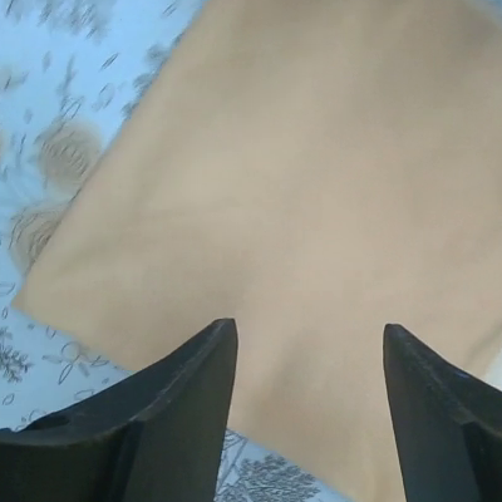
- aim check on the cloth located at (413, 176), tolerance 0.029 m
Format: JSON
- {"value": false}
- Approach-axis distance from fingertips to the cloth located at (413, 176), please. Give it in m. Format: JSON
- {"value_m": 0.124}
